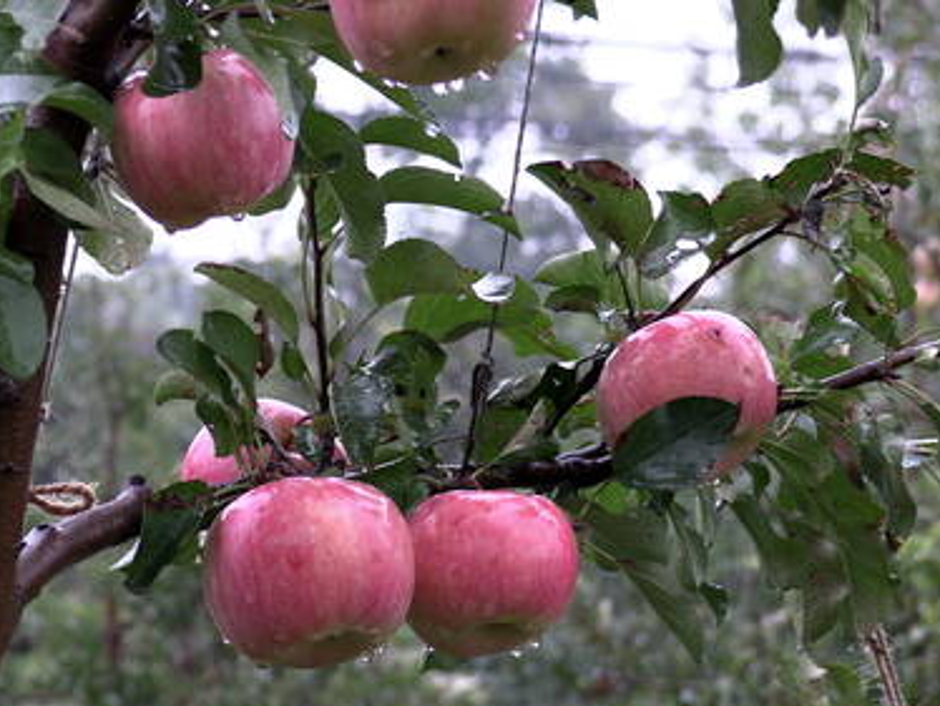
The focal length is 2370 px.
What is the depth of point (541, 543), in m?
0.942
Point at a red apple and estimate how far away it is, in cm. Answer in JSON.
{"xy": [307, 571], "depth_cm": 91.3}
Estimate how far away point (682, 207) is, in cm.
95.2
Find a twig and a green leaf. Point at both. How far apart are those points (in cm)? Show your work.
Twig: at (317, 297), depth ≈ 101.1 cm
Green leaf: at (348, 182), depth ≈ 97.1 cm
Offset across the image ≈ 4.7 cm
Depth offset = 101.1 - 97.1 = 4.0 cm
Total distance = √(offset across the image² + depth offset²) = √(4.7² + 4.0²) = 6.2 cm
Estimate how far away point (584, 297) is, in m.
1.018
